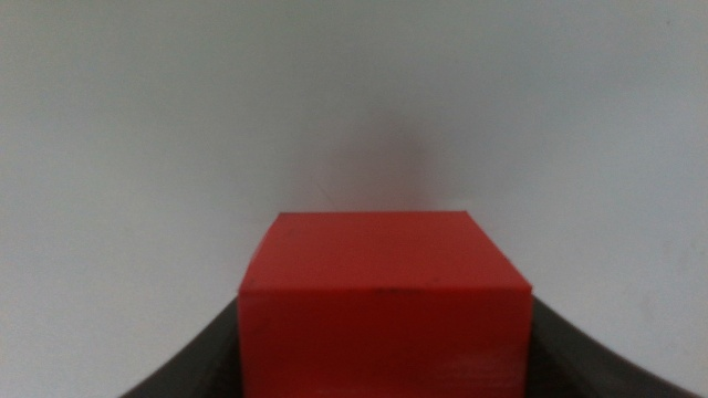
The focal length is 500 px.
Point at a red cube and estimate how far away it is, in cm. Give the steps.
Location: (384, 294)
Opposite edges: (238, 305), (530, 305)
Apparent size = 530 - 238 = 292 px
Real size ≈ 5.2 cm
Distance = focal length · real size / apparent size = 500 · 5.2 / 292 = 8.9 cm
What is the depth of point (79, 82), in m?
0.13
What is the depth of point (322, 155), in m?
0.14
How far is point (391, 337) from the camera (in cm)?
8.9
